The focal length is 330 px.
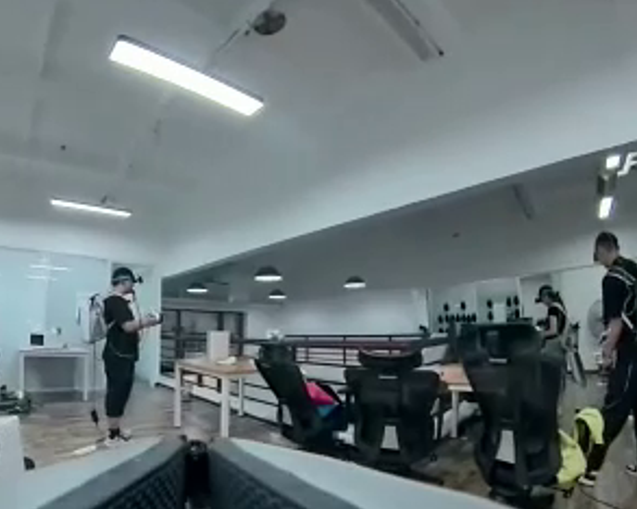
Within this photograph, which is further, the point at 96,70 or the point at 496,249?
the point at 496,249

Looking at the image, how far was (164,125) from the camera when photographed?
3.766 m

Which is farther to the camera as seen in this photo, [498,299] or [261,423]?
[498,299]

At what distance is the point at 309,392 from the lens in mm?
2289

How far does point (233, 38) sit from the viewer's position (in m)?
2.089

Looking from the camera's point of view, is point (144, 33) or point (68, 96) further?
point (68, 96)

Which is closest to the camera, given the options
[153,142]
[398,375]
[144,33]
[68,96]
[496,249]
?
[398,375]

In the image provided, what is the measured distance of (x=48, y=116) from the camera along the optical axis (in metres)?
3.055

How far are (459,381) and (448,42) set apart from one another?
274.6 cm

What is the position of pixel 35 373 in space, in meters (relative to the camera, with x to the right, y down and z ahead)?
(-4.174, 1.843, 3.521)

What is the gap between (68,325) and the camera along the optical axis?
14.057 ft

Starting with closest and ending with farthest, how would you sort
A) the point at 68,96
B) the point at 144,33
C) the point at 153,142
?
1. the point at 144,33
2. the point at 68,96
3. the point at 153,142

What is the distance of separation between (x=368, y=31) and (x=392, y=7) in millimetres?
382

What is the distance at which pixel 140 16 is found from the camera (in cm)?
225.0

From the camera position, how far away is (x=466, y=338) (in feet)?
11.394

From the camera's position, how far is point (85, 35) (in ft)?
7.323

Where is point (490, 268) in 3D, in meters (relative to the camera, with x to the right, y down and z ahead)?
(2.706, 0.189, 5.288)

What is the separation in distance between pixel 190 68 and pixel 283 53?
4.114 ft

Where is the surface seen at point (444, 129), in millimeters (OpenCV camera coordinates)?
(1113, -1051, 2868)

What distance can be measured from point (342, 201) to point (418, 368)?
205.9cm

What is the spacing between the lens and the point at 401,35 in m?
2.701

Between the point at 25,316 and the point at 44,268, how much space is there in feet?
2.978

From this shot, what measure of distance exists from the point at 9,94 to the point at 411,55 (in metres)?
4.374
